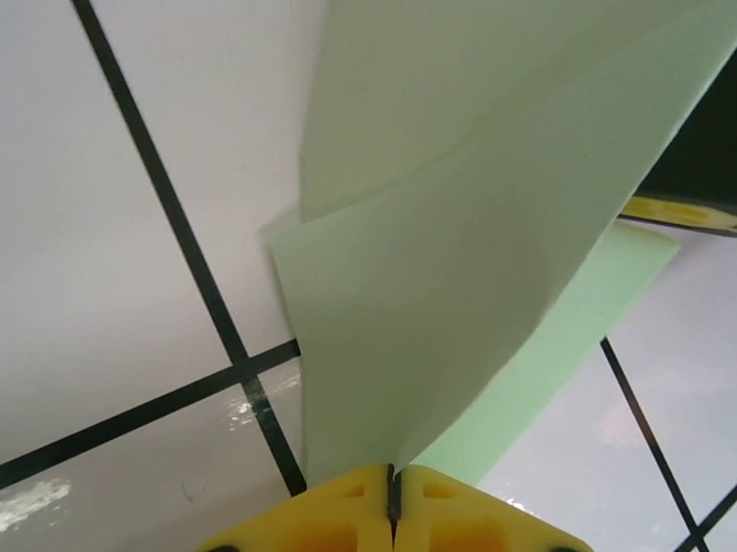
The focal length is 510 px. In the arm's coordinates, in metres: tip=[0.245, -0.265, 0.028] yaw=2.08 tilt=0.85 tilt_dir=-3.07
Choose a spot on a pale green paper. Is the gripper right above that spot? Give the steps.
Pale green paper: at (628, 257)
Where the gripper would land: (354, 485)
Offset right in the picture: about 0.090 m
Offset up in the picture: about 0.067 m
Picture right, in the arm's axes = (cos(yaw), sin(yaw)) = (cos(2.08), sin(2.08)) = (-0.487, 0.873)
Picture up, in the arm's axes = (-sin(yaw), cos(yaw)) = (-0.873, -0.487)
Move = offset right * picture right + offset up * picture up = 0.090 * (-0.487, 0.873) + 0.067 * (-0.873, -0.487) = (-0.102, 0.046) m
New position = tip + move = (0.245, -0.265) + (-0.102, 0.046) = (0.143, -0.219) m
Distance to move = sqrt((-0.102)^2 + 0.046^2) = 0.112 m
Lined up (within 0.02 m)? 0.112 >= 0.02, so no
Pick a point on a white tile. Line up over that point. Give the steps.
White tile: at (581, 469)
Where the gripper would land: (354, 485)
Offset right in the picture: about 0.066 m
Offset up in the picture: about 0.002 m
Picture right, in the arm's axes = (cos(yaw), sin(yaw)) = (cos(2.08), sin(2.08)) = (-0.487, 0.873)
Picture up, in the arm's axes = (-sin(yaw), cos(yaw)) = (-0.873, -0.487)
Move = offset right * picture right + offset up * picture up = 0.066 * (-0.487, 0.873) + 0.002 * (-0.873, -0.487) = (-0.034, 0.057) m
New position = tip + move = (0.245, -0.265) + (-0.034, 0.057) = (0.211, -0.208) m
Distance to move = sqrt((-0.034)^2 + 0.057^2) = 0.066 m
Lined up before moving (within 0.02 m)? 0.066 >= 0.02, so no
